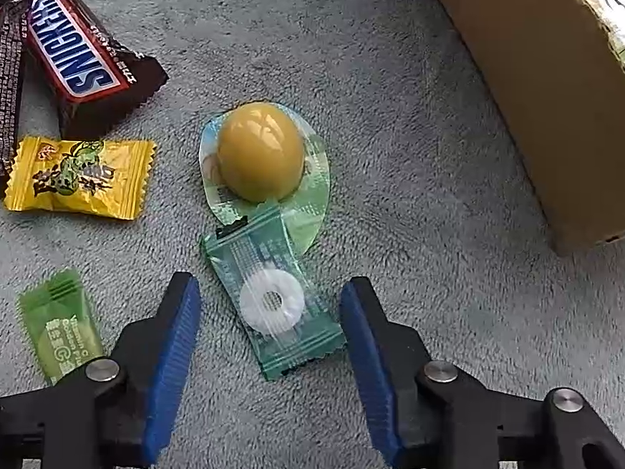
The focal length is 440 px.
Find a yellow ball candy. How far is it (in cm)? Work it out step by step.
Position in the image: (260, 151)
Edges: (259, 101), (259, 202)
Size in pixels = 202 - 101 = 101 px
Actual size ≈ 2.9 cm
Depth = focal length * actual size / size in pixels = 440 * 2.9 / 101 = 12.6 cm
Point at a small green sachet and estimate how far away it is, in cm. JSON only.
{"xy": [60, 328], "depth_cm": 11.6}
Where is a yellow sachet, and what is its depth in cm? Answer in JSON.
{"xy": [81, 177], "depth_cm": 12.9}
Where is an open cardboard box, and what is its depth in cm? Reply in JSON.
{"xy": [548, 8], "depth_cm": 9.7}
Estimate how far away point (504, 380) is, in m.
0.112
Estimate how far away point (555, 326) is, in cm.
11.7
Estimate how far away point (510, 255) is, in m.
0.126
